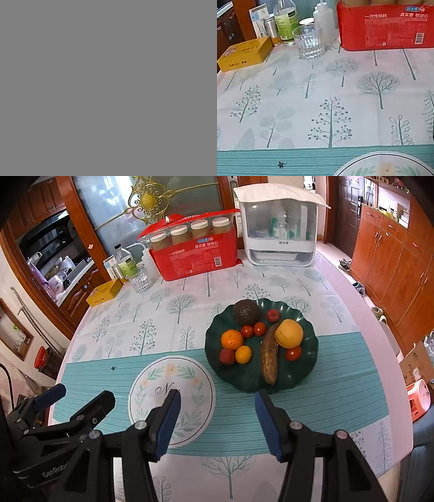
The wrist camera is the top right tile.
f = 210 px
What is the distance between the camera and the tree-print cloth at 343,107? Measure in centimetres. 42.4cm
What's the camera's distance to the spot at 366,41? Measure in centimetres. 55.4cm
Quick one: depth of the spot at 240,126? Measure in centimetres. 44.8cm
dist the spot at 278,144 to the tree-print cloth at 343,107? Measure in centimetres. 15.1cm
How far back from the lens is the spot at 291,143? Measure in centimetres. 38.0cm
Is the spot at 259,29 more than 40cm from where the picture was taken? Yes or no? yes
